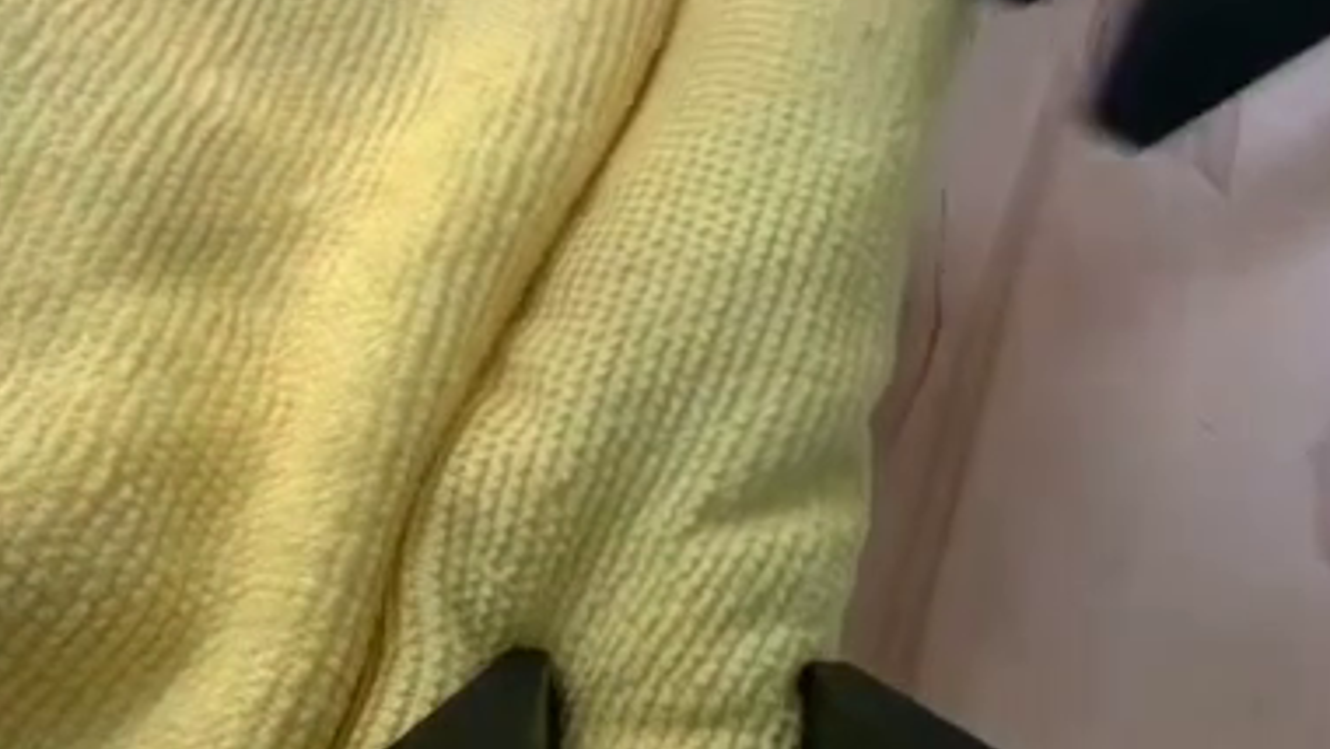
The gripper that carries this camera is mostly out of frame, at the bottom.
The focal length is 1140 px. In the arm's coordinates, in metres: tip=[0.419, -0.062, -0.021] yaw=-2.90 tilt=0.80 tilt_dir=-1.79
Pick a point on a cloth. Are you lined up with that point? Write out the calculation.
Cloth: pixel (176, 285)
Where the gripper would land, going straight down: (691, 720)
Error right in the picture ≈ -0.051 m
Error up in the picture ≈ 0.041 m
Picture right, in the arm's axes = (cos(yaw), sin(yaw)) = (cos(-2.90), sin(-2.90)) = (-0.971, -0.239)
Picture up, in the arm's axes = (-sin(yaw), cos(yaw)) = (0.239, -0.971)
Move = error right × picture right + error up × picture up = -0.051 × (-0.971, -0.239) + 0.041 × (0.239, -0.971) = (0.059, -0.028) m
Target = tip + move = (0.419, -0.062) + (0.059, -0.028) = (0.478, -0.090) m
Length of the move = √(0.059² + (-0.028)²) = 0.065 m
Lined up (within 0.02 m)? 0.065 ≥ 0.02, so no
